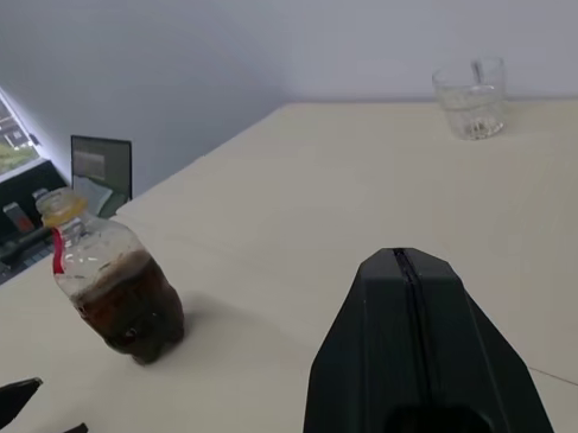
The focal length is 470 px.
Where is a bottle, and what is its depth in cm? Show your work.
Location: (107, 272)
Edge pixels: (46, 194), (163, 347)
Size in pixels = sqrt((163 - 46)^2 + (347 - 194)^2) = 193 px
Real size ≈ 15.0 cm
Depth = focal length * real size / size in pixels = 470 * 15.0 / 193 = 36.5 cm
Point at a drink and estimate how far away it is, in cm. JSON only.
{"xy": [133, 307], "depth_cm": 36.8}
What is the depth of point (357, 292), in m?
0.075
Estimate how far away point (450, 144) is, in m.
0.549
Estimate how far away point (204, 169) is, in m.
0.747
